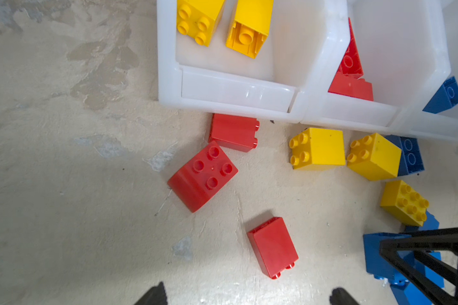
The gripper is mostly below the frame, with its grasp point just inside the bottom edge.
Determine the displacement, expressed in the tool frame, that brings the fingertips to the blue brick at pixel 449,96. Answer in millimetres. Right: 233 mm, up: 55 mm and forward: 204 mm.
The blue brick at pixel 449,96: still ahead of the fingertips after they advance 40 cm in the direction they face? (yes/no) No.
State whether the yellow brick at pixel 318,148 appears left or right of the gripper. Right.
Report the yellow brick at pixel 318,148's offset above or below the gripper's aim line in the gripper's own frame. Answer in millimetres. Up: 24 mm.
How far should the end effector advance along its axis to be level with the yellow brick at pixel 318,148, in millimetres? 121 mm.
